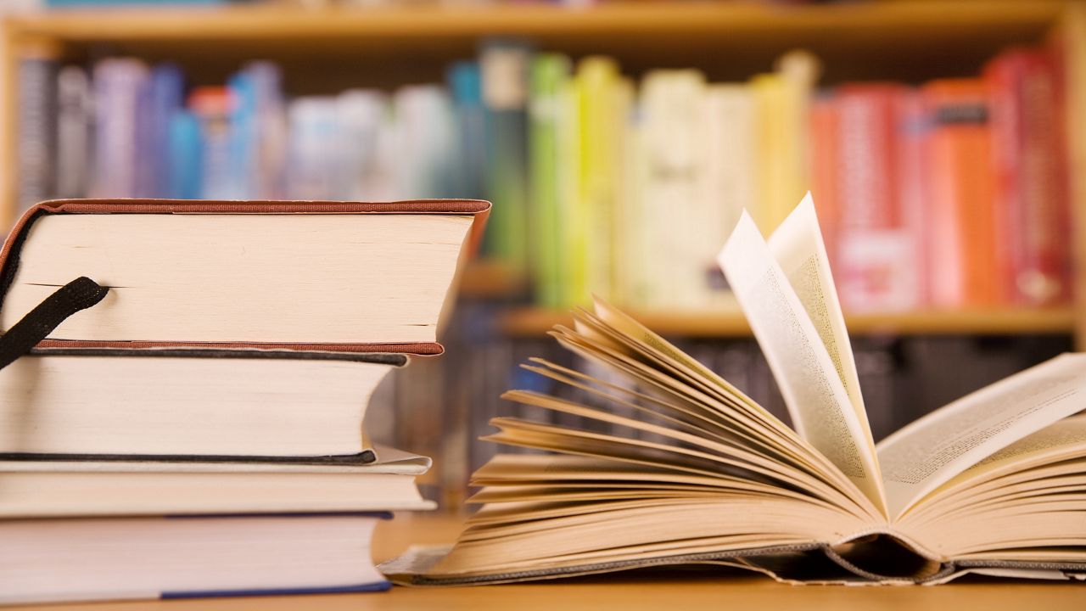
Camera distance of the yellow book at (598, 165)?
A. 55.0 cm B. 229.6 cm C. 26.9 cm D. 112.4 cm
D
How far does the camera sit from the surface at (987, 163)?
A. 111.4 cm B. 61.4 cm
A
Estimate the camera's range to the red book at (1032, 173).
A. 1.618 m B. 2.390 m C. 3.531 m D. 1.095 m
D
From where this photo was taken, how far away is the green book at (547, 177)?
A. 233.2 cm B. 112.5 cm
B
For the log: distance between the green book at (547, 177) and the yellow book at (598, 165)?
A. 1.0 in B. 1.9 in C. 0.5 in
B
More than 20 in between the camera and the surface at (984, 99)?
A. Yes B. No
A
